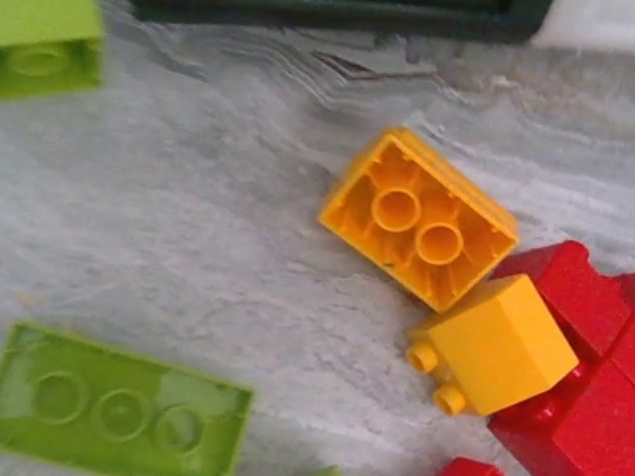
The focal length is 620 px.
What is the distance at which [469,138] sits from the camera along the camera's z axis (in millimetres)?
218

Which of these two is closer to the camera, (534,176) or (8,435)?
(8,435)

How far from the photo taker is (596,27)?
0.200m

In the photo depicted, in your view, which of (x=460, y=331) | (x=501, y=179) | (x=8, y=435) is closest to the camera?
(x=8, y=435)

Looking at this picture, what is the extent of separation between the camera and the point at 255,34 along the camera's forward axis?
19.9 centimetres

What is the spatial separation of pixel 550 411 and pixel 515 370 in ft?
0.055

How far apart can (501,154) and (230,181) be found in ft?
0.318

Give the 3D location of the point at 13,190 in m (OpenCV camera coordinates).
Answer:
(-0.082, -0.013, 0.167)

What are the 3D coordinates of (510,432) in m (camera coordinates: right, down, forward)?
(0.060, 0.061, 0.189)

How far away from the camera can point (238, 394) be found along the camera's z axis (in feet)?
0.548

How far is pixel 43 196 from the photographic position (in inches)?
6.66

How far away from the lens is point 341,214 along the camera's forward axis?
18.2 cm

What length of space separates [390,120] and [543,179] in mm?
62

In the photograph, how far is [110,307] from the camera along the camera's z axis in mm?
169

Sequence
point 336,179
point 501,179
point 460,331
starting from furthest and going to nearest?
point 501,179
point 336,179
point 460,331

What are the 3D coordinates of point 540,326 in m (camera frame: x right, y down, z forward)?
(0.064, 0.025, 0.176)

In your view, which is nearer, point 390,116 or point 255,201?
point 255,201

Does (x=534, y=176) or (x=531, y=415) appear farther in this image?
(x=534, y=176)

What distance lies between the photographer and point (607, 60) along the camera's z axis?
245 millimetres

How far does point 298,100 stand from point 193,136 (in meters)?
0.036

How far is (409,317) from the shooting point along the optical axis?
0.198 metres

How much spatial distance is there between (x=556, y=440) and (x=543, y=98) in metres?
0.124

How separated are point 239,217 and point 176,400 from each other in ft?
0.186
